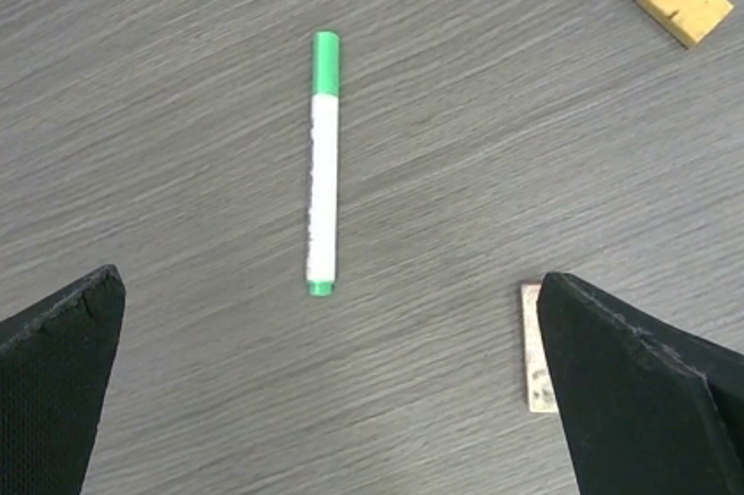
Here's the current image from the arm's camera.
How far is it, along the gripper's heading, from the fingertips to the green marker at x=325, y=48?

0.177 meters

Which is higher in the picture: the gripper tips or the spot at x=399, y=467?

The gripper tips

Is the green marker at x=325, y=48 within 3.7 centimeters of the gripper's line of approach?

No

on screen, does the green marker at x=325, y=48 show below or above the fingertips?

Above

